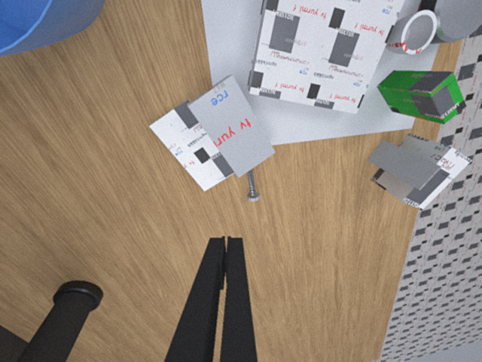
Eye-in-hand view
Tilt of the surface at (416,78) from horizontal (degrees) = 90
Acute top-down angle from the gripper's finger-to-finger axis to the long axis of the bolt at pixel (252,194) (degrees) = 83
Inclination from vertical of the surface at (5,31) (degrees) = 15
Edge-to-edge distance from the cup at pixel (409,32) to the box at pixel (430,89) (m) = 0.022
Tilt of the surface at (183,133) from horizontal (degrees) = 0
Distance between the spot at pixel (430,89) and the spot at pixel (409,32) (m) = 0.106
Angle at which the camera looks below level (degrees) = 60
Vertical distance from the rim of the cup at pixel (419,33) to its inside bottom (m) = 0.032
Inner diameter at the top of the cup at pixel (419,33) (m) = 0.038
